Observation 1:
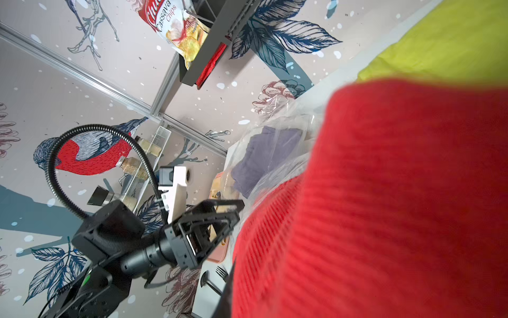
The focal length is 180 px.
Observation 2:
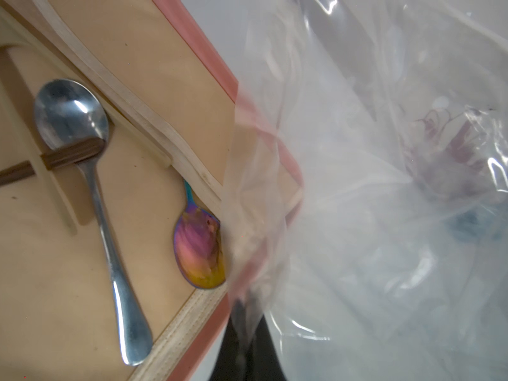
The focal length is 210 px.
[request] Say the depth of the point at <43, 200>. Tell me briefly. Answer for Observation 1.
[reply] Maybe 58.9 centimetres.
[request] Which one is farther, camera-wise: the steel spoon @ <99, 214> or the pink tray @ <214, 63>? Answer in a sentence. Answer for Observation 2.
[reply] My answer is the pink tray.
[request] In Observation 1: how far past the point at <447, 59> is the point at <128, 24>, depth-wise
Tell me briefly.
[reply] Around 36.4 centimetres, I think.
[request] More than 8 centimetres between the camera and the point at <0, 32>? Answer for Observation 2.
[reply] Yes.
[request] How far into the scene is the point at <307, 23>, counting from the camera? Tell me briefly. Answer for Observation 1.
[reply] Estimated at 54.8 centimetres.
